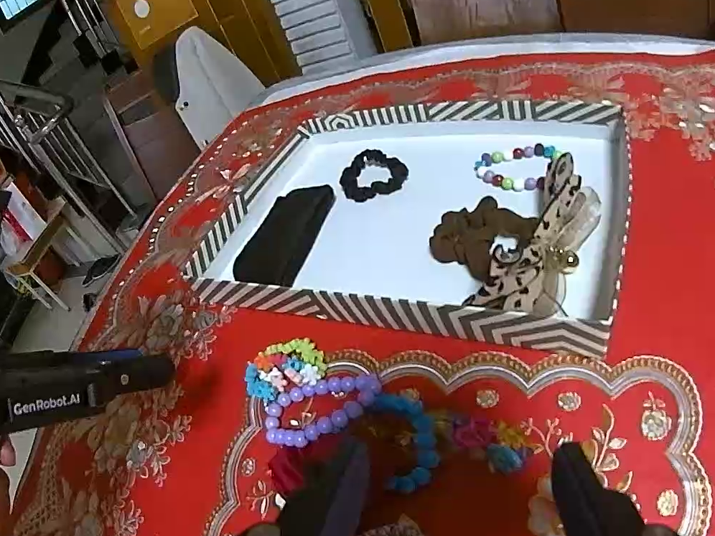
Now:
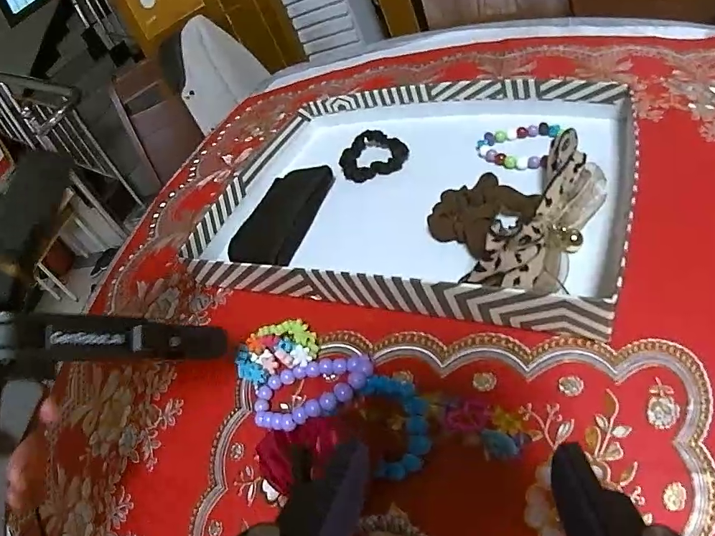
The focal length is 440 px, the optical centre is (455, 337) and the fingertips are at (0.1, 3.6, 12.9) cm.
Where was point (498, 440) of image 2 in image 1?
[503, 454]
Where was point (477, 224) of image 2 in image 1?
[477, 246]
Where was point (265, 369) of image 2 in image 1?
[275, 386]
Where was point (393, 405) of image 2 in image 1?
[401, 421]
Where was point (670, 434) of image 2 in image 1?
[663, 445]
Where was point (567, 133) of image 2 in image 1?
[563, 157]
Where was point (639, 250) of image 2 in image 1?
[633, 271]
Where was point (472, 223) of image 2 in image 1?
[472, 245]
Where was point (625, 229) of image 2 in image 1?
[620, 252]
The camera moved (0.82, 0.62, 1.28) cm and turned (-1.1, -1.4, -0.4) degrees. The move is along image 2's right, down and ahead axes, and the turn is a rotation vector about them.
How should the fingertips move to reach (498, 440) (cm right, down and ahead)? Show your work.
In image 1: (503, 454)
Lens distortion: small
Corrected for the turn = (503, 454) rotated by (1.1, 1.4, 0.4) degrees = (513, 446)
Disparity in x = 513 - 498 = 15 px
Pixels from centre = 513 - 455 = 58 px
Depth = (focal length × move right - pixels from centre × move ahead) / disparity = (440 × 0.82 - 58 × 1.28) / 15 = (360.8 - 74.24) / 15 = 286.56 / 15 = 19.1 cm
Right of the camera = (x - centre x) × depth / focal length = (498 - 455) × 19.1 / 440 = 1.9 cm
Down from the camera = (y - centre y) × depth / focal length = (440 - 337) × 19.1 / 440 = 4.5 cm
From the fingertips = (right, down, depth) - fingertips = (1.9, 4.5, 19.1) - (0.1, 3.6, 12.9) = (1.8, 0.9, 6.2) cm
If I closed now, would that point be between the fingertips? no
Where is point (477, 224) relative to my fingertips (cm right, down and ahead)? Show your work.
In image 1: (477, 246)
Lens distortion: too large to triangulate
Estimated depth ≈ 26.1 cm
Right of the camera ≈ 1.3 cm
Down from the camera ≈ -6.9 cm
From the fingertips = (right, down, depth) - fingertips = (1.3, -6.9, 26.1) - (0.1, 3.6, 12.9) = (1.2, -10.5, 13.2) cm
If I closed now, would that point be between the fingertips? no
